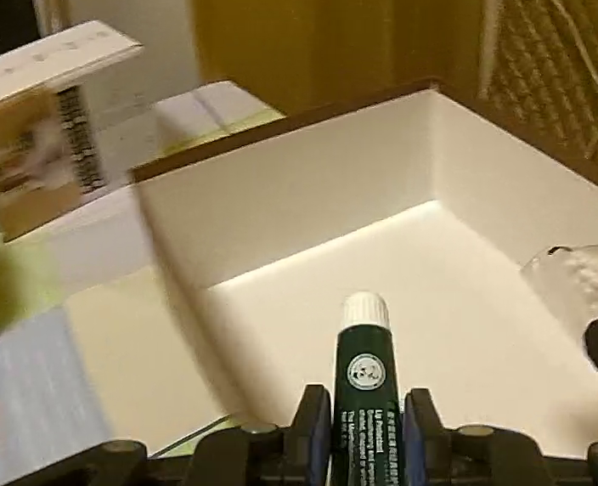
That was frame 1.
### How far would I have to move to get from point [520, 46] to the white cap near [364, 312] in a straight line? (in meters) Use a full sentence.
The distance of point [520, 46] from the white cap near [364, 312] is about 0.812 m.

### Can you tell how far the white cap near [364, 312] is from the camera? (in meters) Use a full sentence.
In this image, the depth of the white cap near [364, 312] is roughly 0.165 m.

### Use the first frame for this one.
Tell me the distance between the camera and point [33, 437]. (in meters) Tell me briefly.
Looking through the camera, point [33, 437] is about 0.380 m away.

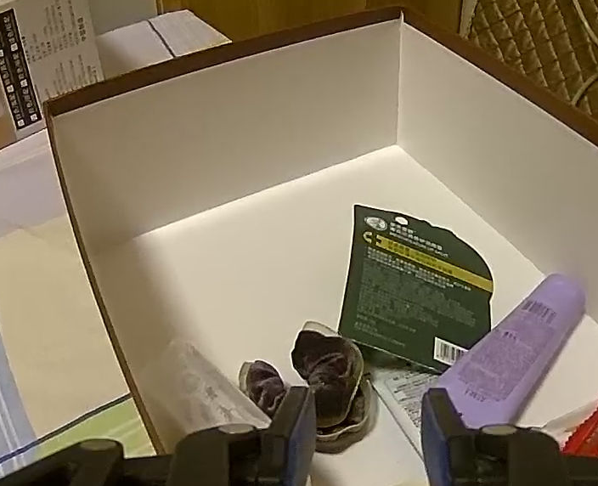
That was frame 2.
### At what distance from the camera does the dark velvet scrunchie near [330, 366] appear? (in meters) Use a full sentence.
The camera is separated from the dark velvet scrunchie near [330, 366] by 0.297 m.

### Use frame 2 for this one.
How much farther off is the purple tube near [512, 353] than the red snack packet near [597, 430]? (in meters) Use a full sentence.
Subtracting the depth of the red snack packet near [597, 430] from that of the purple tube near [512, 353] gives 0.044 m.

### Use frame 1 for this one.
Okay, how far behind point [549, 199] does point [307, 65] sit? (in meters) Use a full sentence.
Relative to the camera, point [307, 65] is deeper than point [549, 199] by 0.455 m.

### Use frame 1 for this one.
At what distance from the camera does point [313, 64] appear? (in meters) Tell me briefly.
Point [313, 64] appears at a camera distance of 0.859 m.

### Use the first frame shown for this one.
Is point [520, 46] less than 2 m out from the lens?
Yes

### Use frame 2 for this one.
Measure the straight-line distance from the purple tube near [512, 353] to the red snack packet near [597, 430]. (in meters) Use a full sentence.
Measured point to point, the purple tube near [512, 353] and the red snack packet near [597, 430] are 0.061 m apart.

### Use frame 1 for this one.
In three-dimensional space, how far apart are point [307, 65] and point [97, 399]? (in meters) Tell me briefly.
The distance of point [307, 65] from point [97, 399] is about 0.589 m.

